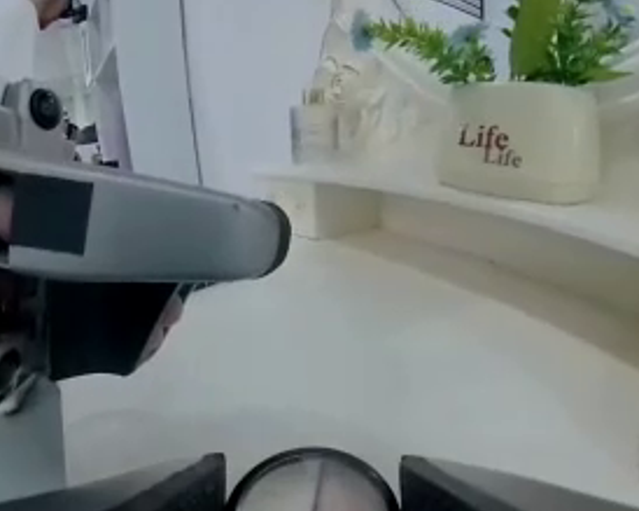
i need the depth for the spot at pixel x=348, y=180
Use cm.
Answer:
It's roughly 36.1 centimetres from the lens.
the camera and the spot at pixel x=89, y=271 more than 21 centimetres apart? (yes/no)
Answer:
No
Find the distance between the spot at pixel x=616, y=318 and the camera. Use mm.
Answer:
It's about 240 millimetres away.
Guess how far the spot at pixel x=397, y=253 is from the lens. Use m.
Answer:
0.402 metres from the camera.
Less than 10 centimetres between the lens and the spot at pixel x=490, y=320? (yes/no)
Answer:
No
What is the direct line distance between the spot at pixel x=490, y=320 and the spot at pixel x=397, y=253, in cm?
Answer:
Looks like 16.0 centimetres.
